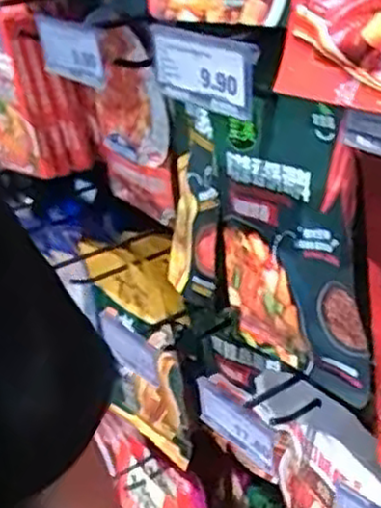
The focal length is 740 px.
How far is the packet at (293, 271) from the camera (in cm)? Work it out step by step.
Endpoints: (291, 97), (313, 381)
Actual size ~ 21.6 cm
Size in the image = sqrt((313 - 291)**2 + (381 - 97)**2) = 285 px
Distance from the camera = focal length * actual size / size in the image = 740 * 21.6 / 285 = 56.1 cm
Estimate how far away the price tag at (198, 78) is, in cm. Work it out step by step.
Endpoints: (153, 62), (253, 83)
Actual size ~ 6.4 cm
Size in the image = sqrt((253 - 153)**2 + (83 - 62)**2) = 102 px
Distance from the camera = focal length * actual size / size in the image = 740 * 6.4 / 102 = 46.4 cm
